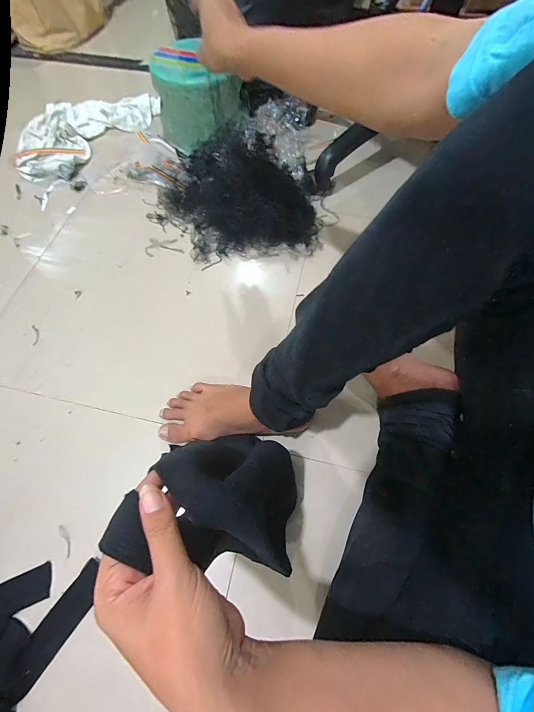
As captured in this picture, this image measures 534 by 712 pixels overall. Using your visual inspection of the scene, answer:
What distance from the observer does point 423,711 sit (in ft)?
0.733

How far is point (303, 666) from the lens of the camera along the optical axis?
0.225 meters

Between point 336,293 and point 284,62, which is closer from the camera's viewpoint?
point 336,293

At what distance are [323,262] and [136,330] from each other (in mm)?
438

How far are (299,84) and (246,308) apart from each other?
1.218ft

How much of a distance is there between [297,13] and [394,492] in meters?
1.194

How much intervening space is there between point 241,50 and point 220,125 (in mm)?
437

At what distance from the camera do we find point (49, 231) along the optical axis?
73.3 cm

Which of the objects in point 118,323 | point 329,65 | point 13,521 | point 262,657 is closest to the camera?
point 262,657

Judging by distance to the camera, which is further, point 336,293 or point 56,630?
point 56,630

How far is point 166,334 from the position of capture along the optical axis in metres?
0.639

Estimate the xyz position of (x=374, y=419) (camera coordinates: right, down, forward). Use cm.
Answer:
(19.2, 11.3, 54.5)

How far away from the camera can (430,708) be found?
22.6 cm

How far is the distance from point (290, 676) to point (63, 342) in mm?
637

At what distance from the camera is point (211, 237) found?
2.380 feet

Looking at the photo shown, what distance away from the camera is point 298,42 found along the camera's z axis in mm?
337

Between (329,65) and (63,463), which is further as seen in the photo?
(63,463)

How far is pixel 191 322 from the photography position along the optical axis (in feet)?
2.106

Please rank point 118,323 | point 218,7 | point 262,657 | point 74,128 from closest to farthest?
point 262,657, point 218,7, point 118,323, point 74,128

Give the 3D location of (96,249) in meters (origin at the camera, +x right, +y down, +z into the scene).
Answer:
(-0.393, -0.247, 0.711)

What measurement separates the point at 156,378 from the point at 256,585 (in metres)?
0.380

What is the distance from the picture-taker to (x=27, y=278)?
2.209ft

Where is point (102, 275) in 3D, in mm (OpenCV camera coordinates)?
(-364, -179, 683)
